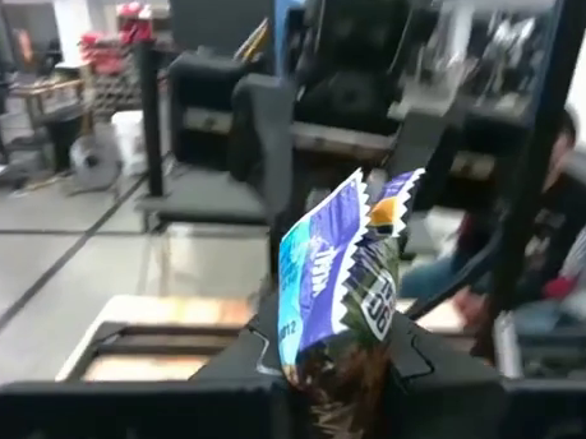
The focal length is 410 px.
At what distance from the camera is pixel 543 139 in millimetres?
585

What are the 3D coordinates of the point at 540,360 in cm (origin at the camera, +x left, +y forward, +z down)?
(-45.0, 75.6, 25.7)

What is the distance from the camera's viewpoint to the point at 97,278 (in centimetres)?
245.8

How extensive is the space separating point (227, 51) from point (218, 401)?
2.970m

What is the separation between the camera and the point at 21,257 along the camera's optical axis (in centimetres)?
266.8

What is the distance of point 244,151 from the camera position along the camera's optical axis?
0.214 meters

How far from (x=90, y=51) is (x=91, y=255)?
265.4 cm

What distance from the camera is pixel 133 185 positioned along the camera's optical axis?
363.8cm

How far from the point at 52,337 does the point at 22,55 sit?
368.5 centimetres

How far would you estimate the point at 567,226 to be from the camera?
54.40 inches

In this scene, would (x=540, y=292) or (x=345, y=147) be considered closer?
(x=345, y=147)

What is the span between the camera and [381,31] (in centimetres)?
20.7

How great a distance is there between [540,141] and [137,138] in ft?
11.572

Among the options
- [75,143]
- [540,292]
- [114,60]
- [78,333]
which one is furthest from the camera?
[114,60]

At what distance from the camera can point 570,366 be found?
2.498ft

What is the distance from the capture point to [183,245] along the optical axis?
9.183 feet

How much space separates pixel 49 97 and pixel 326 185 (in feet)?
14.440

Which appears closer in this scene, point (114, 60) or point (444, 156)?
point (444, 156)

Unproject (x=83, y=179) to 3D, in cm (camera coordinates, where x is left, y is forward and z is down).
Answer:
(182.3, 353.7, -34.9)

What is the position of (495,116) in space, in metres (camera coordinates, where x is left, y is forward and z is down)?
(-0.101, 0.208, -0.051)

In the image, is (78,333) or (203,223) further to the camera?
(78,333)

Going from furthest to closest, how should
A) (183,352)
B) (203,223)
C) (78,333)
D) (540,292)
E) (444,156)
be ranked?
(78,333) → (540,292) → (203,223) → (183,352) → (444,156)

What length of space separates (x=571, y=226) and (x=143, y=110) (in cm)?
136.9
